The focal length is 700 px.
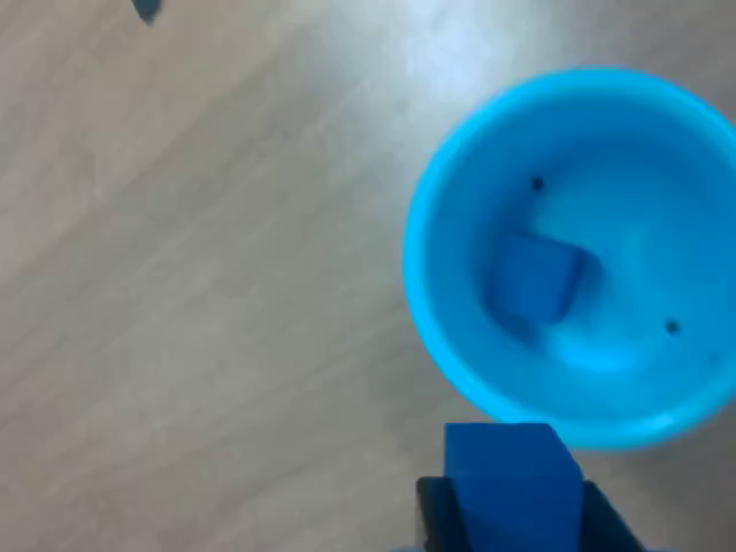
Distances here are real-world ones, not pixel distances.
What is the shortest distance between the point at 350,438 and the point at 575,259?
133 millimetres

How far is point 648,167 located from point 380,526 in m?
0.182

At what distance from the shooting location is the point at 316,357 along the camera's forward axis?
0.313m

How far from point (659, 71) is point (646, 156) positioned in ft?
0.116

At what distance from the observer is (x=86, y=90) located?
358mm

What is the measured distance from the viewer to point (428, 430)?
29.2 cm

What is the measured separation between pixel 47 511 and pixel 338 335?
0.214 m

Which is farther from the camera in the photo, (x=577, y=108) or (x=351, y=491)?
(x=351, y=491)

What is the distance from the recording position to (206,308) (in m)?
0.337

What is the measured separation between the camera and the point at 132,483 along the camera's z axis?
0.366m

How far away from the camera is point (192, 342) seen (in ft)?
1.123

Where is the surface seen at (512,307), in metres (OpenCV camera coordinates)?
(0.049, 0.010, 0.239)

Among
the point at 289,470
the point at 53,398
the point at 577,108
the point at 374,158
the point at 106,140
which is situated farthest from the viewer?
the point at 53,398

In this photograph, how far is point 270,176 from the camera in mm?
316

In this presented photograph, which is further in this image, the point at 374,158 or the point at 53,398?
the point at 53,398

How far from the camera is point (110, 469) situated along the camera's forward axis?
1.218 ft

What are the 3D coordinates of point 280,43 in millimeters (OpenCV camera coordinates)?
(-38, -103, 308)

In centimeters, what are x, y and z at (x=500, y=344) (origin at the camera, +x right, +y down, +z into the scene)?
(4.5, 2.2, 23.7)

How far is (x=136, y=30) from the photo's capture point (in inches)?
13.46

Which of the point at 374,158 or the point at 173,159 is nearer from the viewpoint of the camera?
the point at 374,158

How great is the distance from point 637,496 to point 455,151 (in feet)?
0.487

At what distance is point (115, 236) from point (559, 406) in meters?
0.244

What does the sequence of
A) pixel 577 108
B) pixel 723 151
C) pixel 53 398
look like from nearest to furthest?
1. pixel 723 151
2. pixel 577 108
3. pixel 53 398
